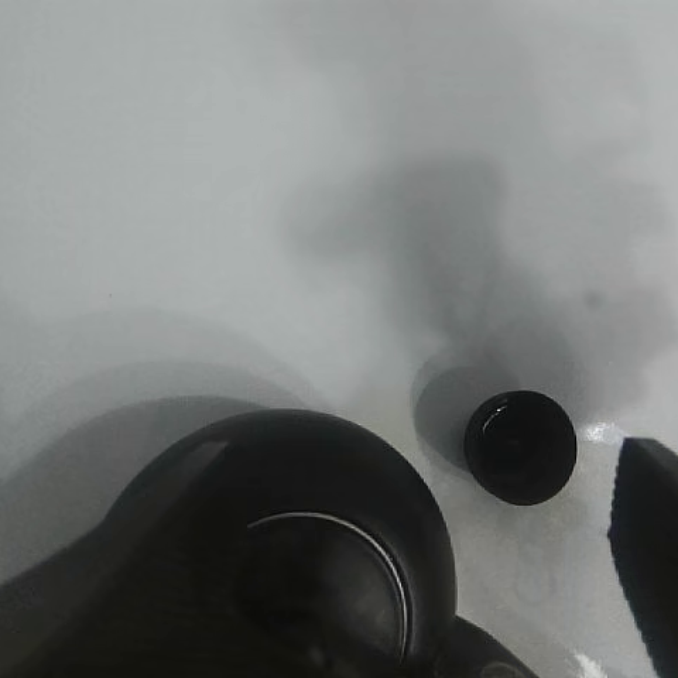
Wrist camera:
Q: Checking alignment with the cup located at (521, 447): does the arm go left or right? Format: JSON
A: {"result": "right"}
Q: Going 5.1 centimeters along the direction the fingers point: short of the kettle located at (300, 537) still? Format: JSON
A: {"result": true}
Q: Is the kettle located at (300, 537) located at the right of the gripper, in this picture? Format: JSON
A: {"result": false}
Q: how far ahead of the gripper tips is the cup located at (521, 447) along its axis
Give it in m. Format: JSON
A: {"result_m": 0.199}
